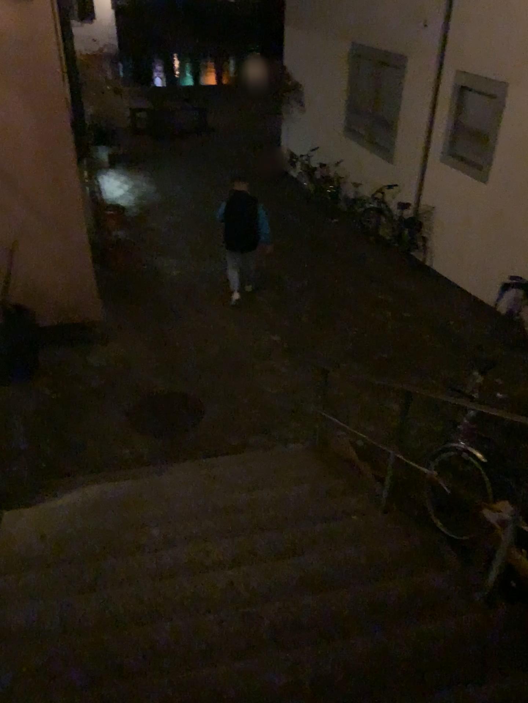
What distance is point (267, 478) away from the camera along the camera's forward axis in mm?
4145

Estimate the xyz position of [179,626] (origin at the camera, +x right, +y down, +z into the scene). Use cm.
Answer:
(-33, 112, 231)

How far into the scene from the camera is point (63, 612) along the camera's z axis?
253 centimetres

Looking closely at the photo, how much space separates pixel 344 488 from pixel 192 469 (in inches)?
47.2

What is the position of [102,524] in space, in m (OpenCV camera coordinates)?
(-0.98, 1.10, 3.53)

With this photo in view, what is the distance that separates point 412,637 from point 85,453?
3305mm

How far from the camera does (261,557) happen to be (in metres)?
2.95

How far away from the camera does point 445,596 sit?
7.84 feet

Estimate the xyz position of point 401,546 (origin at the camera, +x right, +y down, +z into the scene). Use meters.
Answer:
(0.69, 1.01, 2.90)

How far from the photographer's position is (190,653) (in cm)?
215

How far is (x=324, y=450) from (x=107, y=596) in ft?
7.95

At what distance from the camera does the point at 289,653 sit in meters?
2.10

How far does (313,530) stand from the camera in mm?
3271

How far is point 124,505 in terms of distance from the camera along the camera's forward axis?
3.82m

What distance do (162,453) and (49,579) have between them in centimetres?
195

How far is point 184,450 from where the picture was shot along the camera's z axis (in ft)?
15.7
